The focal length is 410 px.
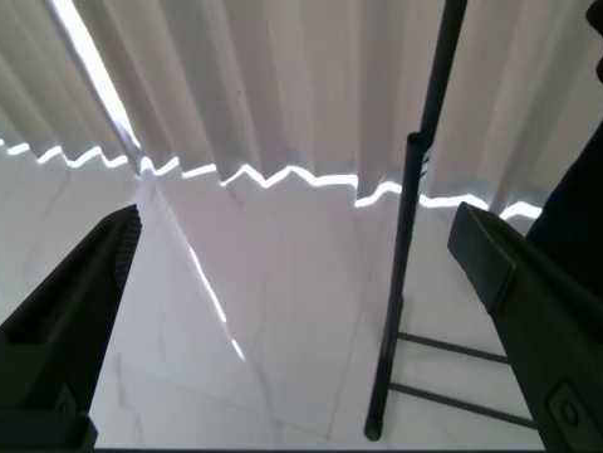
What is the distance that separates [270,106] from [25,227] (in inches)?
42.78

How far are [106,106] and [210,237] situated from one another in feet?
2.059

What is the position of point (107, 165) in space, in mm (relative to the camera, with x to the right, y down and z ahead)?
(-844, -265, 1699)

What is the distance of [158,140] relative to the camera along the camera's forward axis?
1.555 metres

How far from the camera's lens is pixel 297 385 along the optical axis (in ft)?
3.552

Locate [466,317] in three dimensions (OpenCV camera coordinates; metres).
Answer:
(0.457, 0.255, 1.178)

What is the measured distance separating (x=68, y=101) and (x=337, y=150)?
106.8 centimetres

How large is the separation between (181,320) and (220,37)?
845 millimetres

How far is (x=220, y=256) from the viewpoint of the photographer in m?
1.360

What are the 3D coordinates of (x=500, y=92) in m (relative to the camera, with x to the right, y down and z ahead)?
(0.517, -0.350, 1.113)

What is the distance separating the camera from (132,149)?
1.606m

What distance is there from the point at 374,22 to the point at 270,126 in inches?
19.38

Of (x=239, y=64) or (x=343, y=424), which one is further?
(x=239, y=64)

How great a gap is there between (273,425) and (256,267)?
48.4 cm

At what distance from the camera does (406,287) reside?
124.7 cm

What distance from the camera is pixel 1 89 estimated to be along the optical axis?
60.56 inches

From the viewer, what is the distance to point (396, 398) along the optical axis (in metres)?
1.054

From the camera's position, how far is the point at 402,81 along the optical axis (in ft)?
3.797

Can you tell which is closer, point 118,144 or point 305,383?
point 305,383

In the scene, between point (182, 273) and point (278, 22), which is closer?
point (278, 22)

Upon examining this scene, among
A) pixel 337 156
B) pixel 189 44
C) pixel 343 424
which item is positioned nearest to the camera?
pixel 343 424

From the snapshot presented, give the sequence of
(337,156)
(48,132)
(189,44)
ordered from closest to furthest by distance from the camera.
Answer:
(189,44) → (337,156) → (48,132)

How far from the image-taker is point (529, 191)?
135.1cm
